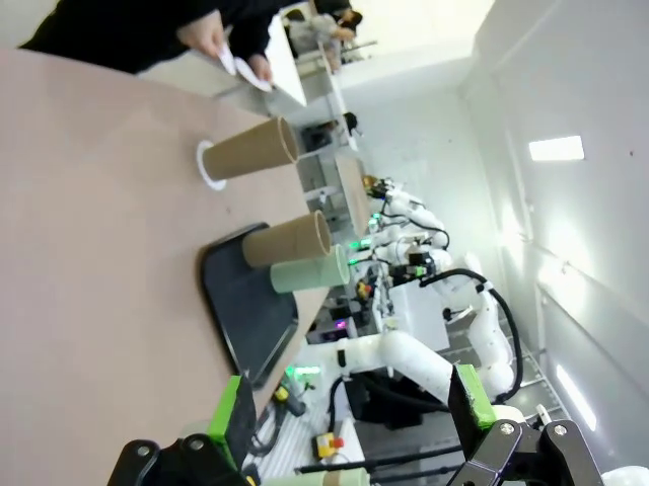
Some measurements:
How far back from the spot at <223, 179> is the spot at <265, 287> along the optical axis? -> roughly 0.12 meters
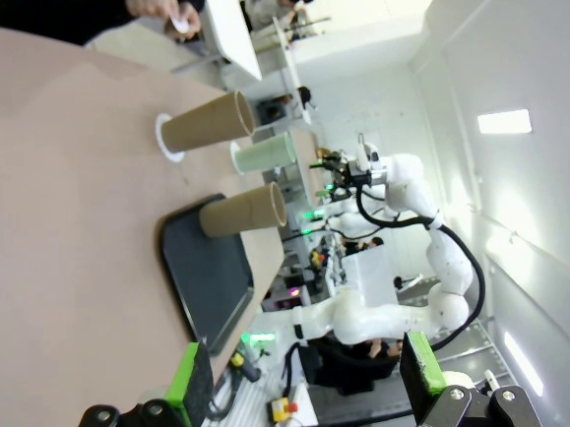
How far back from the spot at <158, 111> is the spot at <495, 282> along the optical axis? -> roughly 2.95 meters
